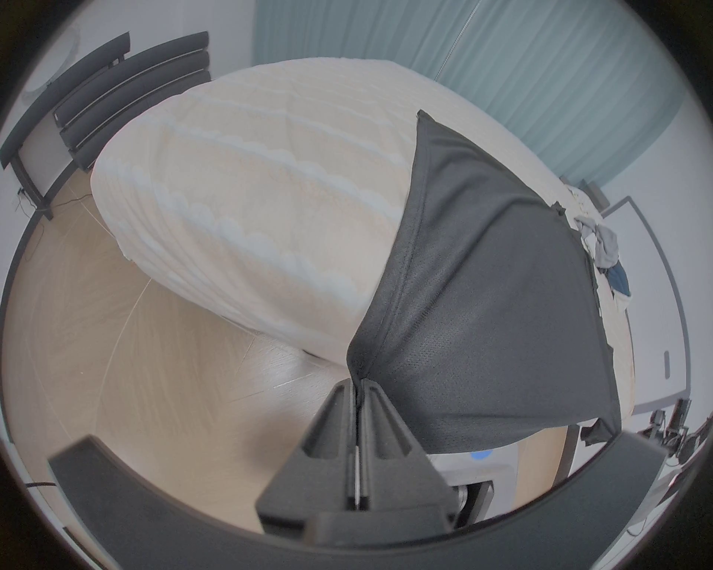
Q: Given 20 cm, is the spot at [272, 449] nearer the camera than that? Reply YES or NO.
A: NO
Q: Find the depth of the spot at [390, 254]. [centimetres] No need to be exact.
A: 13 cm
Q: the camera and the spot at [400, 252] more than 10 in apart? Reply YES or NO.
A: NO
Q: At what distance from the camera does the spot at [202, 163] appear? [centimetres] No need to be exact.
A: 12 cm
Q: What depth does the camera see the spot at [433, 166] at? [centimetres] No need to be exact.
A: 18 cm
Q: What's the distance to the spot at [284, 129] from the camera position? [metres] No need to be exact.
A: 0.16 m
